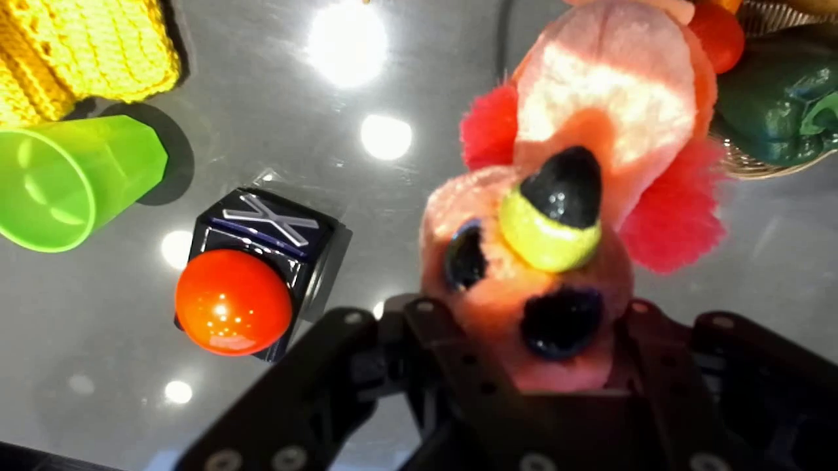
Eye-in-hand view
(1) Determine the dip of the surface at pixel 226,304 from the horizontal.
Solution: 22°.
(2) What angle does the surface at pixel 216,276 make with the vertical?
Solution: 49°.
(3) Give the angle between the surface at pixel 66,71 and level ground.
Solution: 14°.
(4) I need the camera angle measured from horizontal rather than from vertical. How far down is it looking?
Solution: 65°.
